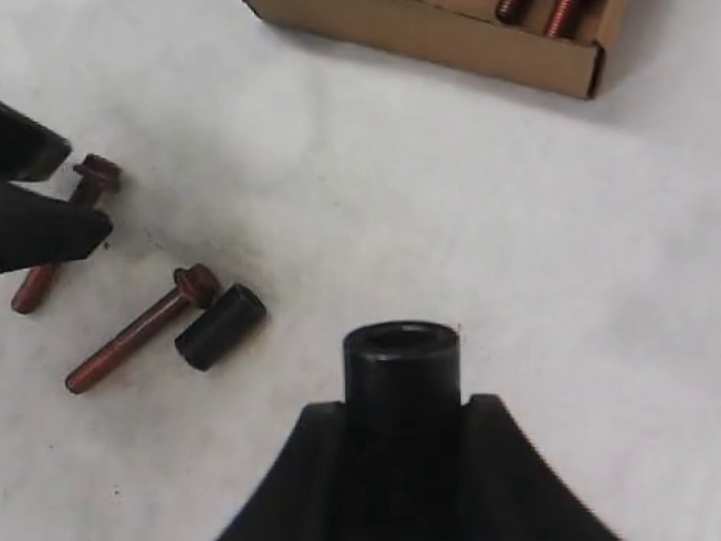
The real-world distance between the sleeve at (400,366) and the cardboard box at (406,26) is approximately 21 centimeters.
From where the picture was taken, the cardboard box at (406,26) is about 29 centimeters away.
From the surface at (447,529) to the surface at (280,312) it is 22 centimeters.
